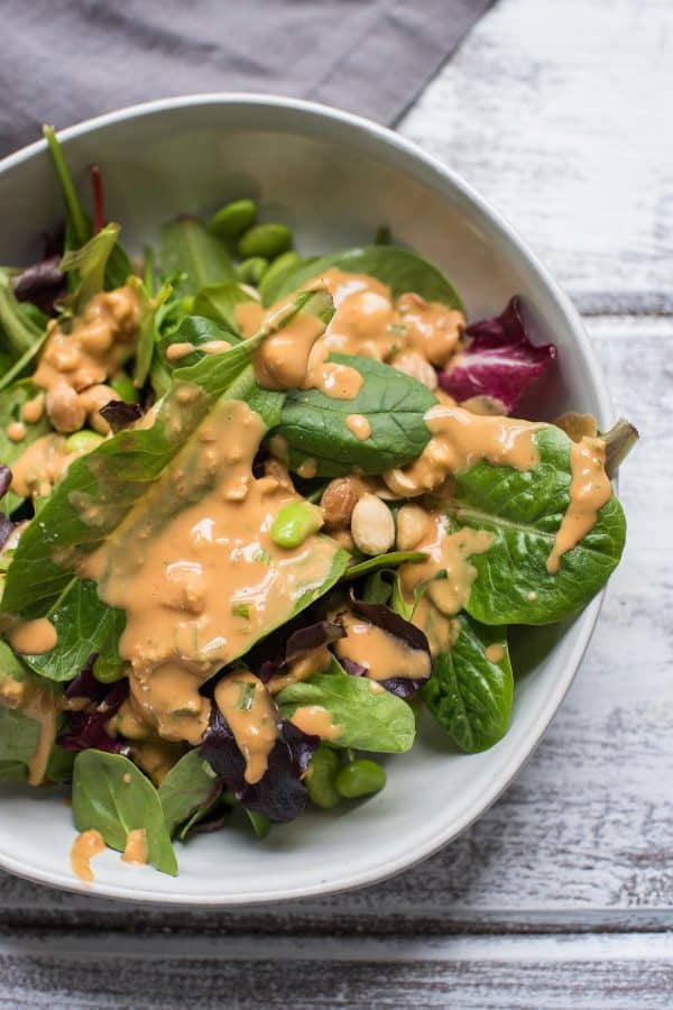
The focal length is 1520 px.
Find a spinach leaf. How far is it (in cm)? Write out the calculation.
Position in the image: (532, 539)
Edge pixels: (534, 435), (550, 622)
Span in the image = √((550 - 534)² + (622 - 435)²) = 188 px
Actual span ≈ 4.5 cm
Depth = focal length × actual span / span in the image = 1520 × 4.5 / 188 = 36.4 cm
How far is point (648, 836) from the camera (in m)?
0.422
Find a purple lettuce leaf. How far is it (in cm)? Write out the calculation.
Position in the image: (278, 772)
Edge pixels: (203, 735), (307, 793)
Span in the image = √((307 - 203)² + (793 - 735)²) = 119 px
Actual span ≈ 2.9 cm
Depth = focal length × actual span / span in the image = 1520 × 2.9 / 119 = 37.0 cm
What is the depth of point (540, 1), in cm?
44.1
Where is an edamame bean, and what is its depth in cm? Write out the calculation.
Position in the image: (323, 778)
Edge pixels: (323, 744), (323, 808)
Span in the image = 808 - 744 = 64 px
Actual span ≈ 1.6 cm
Depth = focal length × actual span / span in the image = 1520 × 1.6 / 64 = 38.0 cm
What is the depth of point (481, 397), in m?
0.392
